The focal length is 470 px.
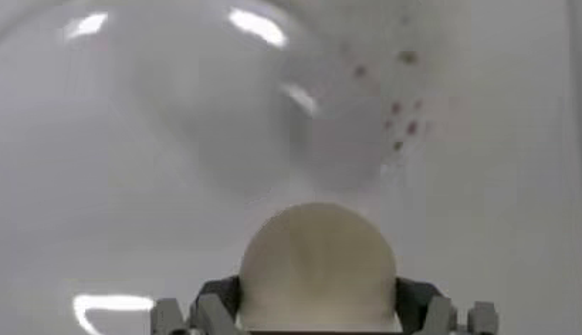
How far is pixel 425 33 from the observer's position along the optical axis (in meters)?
0.365

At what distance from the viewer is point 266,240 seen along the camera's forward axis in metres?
0.231

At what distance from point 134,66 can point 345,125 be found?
15.6 cm

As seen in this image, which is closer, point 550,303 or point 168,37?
point 168,37

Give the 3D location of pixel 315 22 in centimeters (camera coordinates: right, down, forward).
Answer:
(1.9, -10.9, 35.2)

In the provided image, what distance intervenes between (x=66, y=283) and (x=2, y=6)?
0.639 ft

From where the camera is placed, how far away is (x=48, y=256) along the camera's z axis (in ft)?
1.035

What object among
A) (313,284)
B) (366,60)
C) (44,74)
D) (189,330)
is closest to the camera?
(189,330)

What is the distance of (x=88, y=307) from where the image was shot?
319 millimetres

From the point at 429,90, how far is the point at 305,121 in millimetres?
103

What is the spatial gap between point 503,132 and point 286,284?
24.4 centimetres

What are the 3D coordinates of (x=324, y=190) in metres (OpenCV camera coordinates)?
(0.025, 0.018, 0.348)

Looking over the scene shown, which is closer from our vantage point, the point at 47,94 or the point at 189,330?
the point at 189,330

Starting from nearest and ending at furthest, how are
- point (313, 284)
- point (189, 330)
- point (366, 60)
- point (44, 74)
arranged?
1. point (189, 330)
2. point (313, 284)
3. point (44, 74)
4. point (366, 60)

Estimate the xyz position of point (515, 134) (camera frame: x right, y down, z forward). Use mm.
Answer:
(182, -27, 375)

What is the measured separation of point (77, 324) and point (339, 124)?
233 mm

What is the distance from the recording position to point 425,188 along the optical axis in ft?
1.187

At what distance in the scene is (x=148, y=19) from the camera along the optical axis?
319 mm

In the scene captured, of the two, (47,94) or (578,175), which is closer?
(47,94)

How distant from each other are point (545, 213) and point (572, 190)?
1.23 inches

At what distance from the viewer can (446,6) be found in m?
0.368

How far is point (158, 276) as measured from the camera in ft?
1.076

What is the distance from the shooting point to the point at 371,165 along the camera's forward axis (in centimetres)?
35.0
